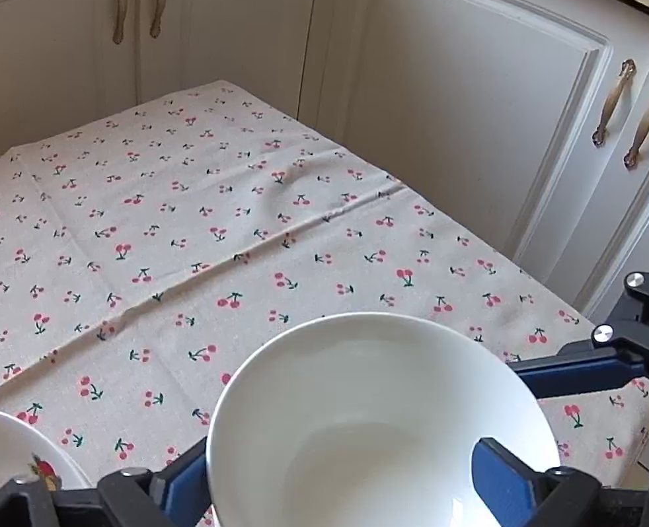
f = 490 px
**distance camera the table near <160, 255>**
0.346 meters

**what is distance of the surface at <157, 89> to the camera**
0.781 meters

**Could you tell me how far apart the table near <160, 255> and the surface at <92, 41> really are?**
0.511 meters

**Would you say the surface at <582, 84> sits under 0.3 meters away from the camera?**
No

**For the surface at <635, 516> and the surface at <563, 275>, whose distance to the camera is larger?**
The surface at <563, 275>

